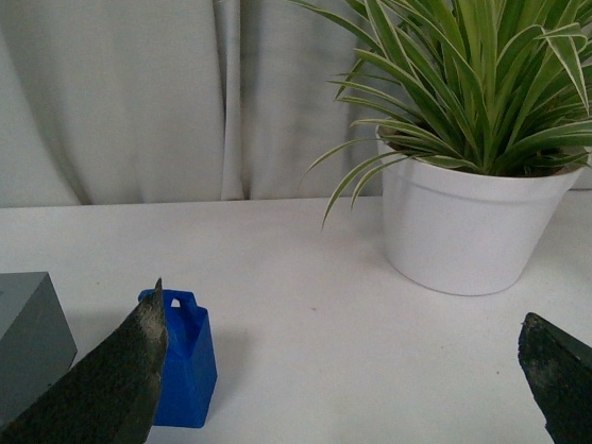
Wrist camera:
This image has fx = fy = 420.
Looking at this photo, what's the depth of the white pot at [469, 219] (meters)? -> 0.35 meters.
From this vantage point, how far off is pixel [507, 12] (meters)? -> 0.30 meters.
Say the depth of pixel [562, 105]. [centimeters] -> 33 centimeters.
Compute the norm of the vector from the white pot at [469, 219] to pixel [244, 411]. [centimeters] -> 23 centimeters.
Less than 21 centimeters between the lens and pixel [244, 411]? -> Nope.
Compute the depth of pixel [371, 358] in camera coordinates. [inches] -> 13 inches.
